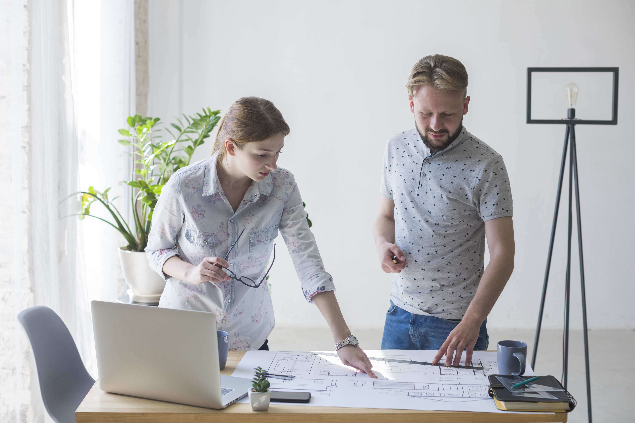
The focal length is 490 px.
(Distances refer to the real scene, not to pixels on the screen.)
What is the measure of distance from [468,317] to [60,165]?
6.88 feet

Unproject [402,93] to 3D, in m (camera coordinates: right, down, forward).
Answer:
(0.69, -0.95, 3.96)

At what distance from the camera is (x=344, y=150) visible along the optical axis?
399 cm

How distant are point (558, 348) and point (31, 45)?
3.83 m

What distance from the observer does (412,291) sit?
1677mm

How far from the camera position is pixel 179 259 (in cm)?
153

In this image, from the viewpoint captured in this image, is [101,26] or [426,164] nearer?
[426,164]

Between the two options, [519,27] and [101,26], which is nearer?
[101,26]

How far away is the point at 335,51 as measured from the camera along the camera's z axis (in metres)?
3.92

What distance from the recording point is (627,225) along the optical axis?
3.92 metres

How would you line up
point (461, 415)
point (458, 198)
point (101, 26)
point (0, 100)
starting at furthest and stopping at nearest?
1. point (101, 26)
2. point (0, 100)
3. point (458, 198)
4. point (461, 415)

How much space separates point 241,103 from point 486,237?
0.87 m

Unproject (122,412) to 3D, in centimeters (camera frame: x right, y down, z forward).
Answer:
(-46, 47, 116)

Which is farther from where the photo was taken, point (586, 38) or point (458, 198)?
point (586, 38)

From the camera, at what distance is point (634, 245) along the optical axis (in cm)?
393

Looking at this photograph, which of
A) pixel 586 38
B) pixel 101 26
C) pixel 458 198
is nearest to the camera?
pixel 458 198

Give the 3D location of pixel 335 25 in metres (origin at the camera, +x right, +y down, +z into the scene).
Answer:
(0.14, -1.48, 3.90)

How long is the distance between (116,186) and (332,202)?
1.66 m

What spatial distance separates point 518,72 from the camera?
3865mm

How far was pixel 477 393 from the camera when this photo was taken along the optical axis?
125 centimetres

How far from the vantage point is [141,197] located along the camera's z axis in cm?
272

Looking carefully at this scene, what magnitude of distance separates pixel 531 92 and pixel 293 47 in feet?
6.18

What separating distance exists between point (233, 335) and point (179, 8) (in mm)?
3217
